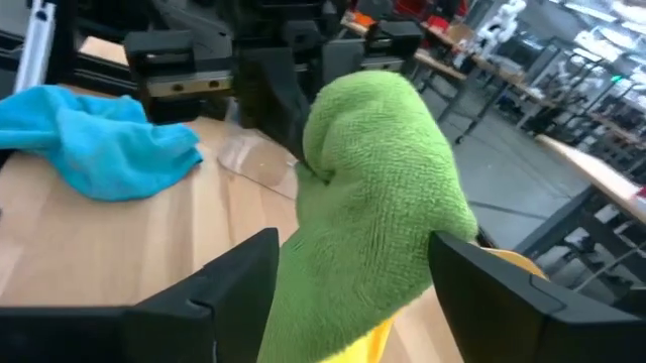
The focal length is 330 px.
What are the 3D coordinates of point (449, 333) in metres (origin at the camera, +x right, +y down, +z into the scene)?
(0.163, 0.199, 0.427)

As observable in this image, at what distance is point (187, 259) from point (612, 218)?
2.566 m

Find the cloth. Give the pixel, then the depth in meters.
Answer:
[379,202], 0.114 meters

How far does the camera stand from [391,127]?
0.402 ft

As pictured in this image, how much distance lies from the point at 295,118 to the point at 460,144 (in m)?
4.082

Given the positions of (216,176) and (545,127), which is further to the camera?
(545,127)

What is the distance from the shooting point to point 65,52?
0.431 m

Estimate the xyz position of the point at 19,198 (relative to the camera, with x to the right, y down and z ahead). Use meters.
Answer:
(-0.293, 0.015, 0.310)

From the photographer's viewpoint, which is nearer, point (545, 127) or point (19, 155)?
point (19, 155)

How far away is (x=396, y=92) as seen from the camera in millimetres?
131

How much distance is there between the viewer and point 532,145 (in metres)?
4.920

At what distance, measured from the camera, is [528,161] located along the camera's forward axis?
455.1 centimetres

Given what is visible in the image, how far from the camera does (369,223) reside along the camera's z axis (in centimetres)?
11.5

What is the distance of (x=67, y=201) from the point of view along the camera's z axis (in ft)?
1.078

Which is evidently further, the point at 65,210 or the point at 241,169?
the point at 241,169

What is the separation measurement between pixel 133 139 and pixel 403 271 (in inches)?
13.89

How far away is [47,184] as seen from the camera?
33.3 centimetres

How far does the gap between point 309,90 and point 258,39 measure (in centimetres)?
3.9
